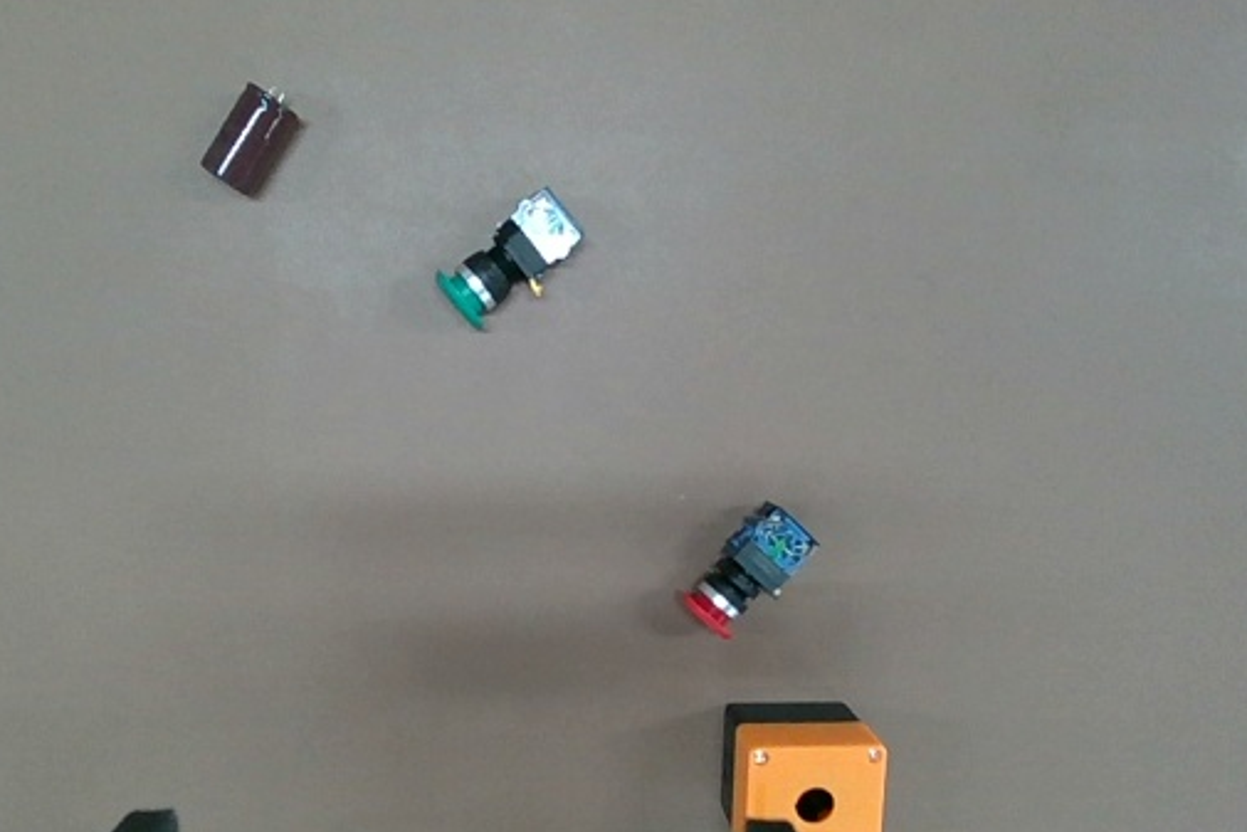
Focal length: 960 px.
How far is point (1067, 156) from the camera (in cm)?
53.2
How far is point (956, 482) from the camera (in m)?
0.563
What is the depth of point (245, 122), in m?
0.497
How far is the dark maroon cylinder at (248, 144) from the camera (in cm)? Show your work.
Physical size: about 5.3 cm
Opposite edges: (225, 183), (278, 97)
Size in pixels = sqrt((278 - 225)^2 + (183 - 97)^2) = 101 px
Distance = focal length * physical size / size in pixels = 960 * 5.3 / 101 = 50.4 cm
